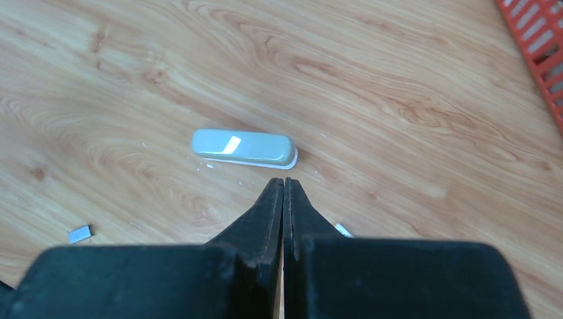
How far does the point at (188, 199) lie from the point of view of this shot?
About 36.0 cm.
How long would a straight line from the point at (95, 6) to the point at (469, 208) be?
49.2 cm
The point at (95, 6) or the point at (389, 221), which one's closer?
Going with the point at (389, 221).
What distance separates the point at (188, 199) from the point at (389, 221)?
That's roughly 21.4 cm.
